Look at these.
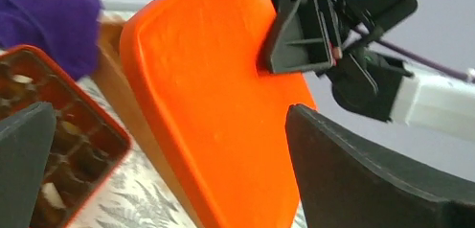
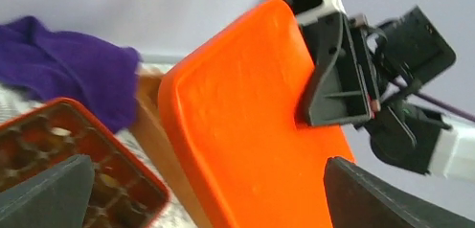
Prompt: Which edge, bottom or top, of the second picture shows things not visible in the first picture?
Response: Top.

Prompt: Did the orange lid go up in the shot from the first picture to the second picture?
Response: No.

